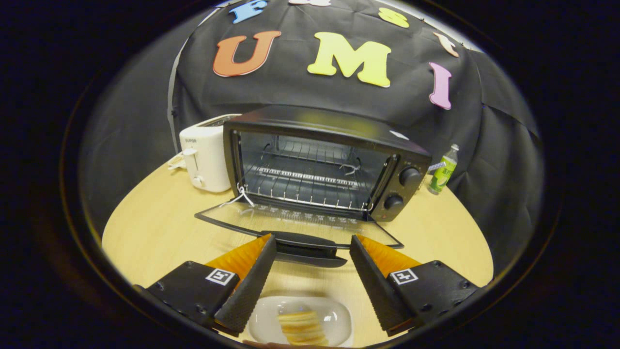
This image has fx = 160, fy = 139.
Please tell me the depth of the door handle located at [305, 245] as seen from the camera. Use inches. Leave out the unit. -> 5.6
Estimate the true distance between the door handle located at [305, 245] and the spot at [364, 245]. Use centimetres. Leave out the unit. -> 5.7
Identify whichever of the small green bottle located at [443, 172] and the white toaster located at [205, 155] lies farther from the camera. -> small green bottle
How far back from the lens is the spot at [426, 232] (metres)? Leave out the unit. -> 0.269
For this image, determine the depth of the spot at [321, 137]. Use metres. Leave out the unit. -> 0.192
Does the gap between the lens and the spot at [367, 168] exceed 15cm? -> Yes
